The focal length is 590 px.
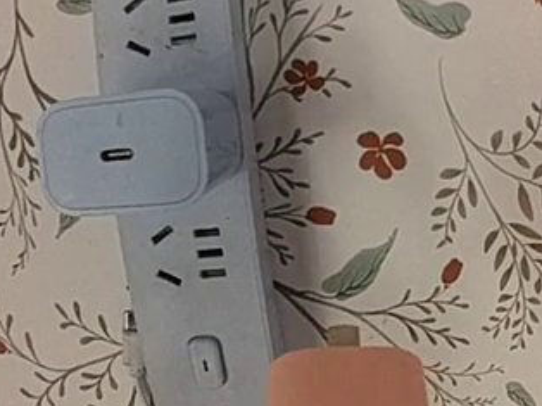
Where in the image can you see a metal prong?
[344,339]

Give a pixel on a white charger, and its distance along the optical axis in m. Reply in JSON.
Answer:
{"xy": [133, 151], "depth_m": 0.131}

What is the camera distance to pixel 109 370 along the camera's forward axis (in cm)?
22.1

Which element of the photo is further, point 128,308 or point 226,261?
point 128,308

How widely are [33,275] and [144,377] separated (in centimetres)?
5.8

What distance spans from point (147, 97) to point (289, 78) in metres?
0.073

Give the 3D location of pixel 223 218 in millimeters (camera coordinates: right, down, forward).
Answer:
(-14, 5, 175)

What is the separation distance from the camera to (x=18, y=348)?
225 mm

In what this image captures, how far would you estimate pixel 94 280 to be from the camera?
21.5 cm

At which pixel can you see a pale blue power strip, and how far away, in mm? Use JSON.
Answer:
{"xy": [202, 299], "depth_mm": 180}

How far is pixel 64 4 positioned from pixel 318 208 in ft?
0.384

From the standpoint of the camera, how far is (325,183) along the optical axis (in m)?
0.197

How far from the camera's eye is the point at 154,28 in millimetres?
167

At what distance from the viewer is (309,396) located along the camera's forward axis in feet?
0.281

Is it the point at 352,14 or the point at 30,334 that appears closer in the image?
the point at 352,14

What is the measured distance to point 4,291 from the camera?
22.1 centimetres

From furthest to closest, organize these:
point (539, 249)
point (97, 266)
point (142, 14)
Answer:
1. point (97, 266)
2. point (539, 249)
3. point (142, 14)

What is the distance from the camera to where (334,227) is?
0.653 ft

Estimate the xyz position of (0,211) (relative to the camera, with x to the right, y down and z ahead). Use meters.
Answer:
(-0.106, 0.005, 0.215)

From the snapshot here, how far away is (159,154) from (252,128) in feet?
0.205
